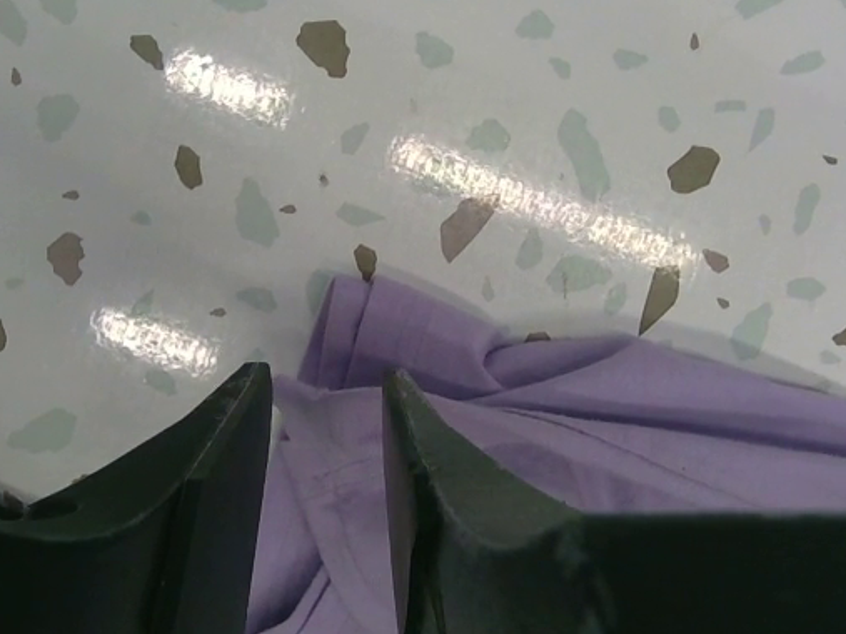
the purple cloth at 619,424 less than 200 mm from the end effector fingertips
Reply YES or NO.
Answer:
YES
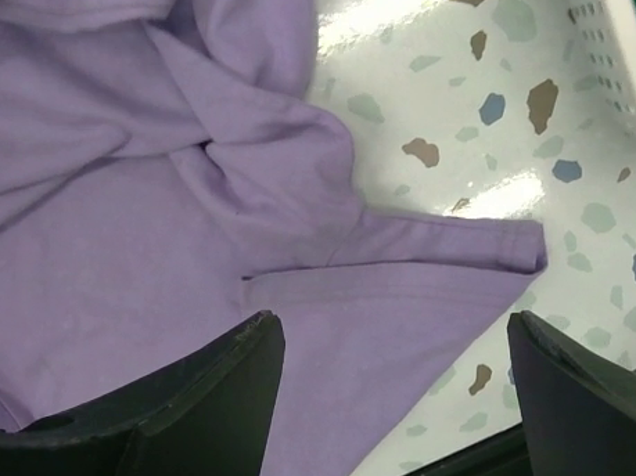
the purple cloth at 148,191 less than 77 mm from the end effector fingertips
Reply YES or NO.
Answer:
NO
